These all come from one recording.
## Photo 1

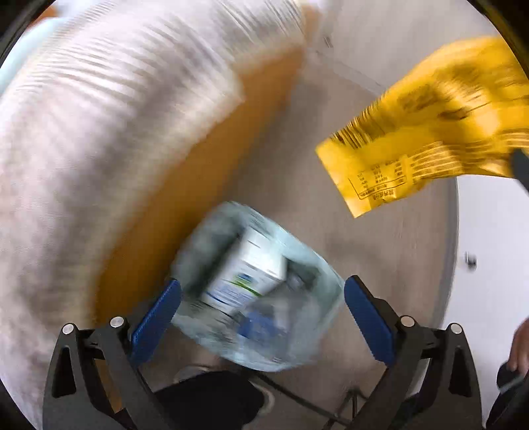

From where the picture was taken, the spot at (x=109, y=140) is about 10.7 cm away.
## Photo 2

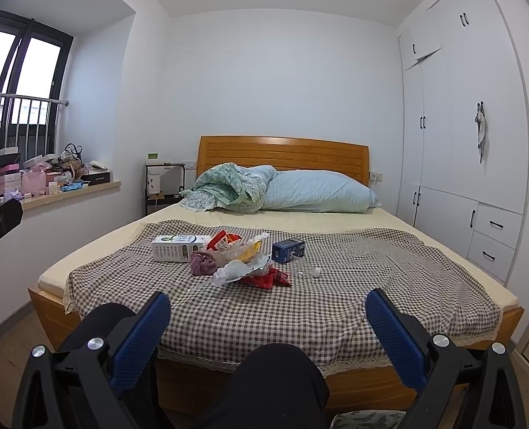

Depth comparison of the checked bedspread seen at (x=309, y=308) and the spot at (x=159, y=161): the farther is the spot at (x=159, y=161).
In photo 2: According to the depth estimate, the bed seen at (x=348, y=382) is 44.4 cm from the camera.
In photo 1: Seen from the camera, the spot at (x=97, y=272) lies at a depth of 13.9 cm.
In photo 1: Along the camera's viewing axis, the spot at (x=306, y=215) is 57.6 cm out.
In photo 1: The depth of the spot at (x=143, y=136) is 13.2 cm.
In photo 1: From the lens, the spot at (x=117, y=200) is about 13.7 cm away.
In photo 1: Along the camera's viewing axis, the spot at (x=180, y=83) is 13.8 cm out.
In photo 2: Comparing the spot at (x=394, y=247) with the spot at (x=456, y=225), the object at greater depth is the spot at (x=456, y=225).
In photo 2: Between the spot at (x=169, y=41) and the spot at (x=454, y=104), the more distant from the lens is the spot at (x=169, y=41).
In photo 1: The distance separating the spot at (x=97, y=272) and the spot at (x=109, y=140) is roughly 11.9 cm.
